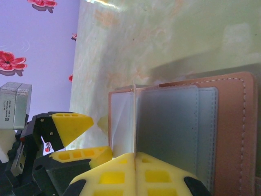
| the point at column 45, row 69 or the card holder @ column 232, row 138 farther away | the point at column 45, row 69 |
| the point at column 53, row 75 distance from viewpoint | 640 millimetres |
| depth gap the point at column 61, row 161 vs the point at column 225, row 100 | 73 millimetres |
